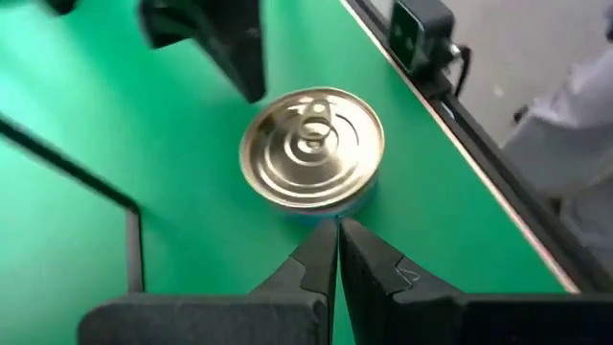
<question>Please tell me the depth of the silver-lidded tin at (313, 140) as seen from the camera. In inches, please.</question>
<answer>~7.0 inches</answer>
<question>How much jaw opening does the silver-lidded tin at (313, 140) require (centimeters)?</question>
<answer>~8.0 centimeters</answer>
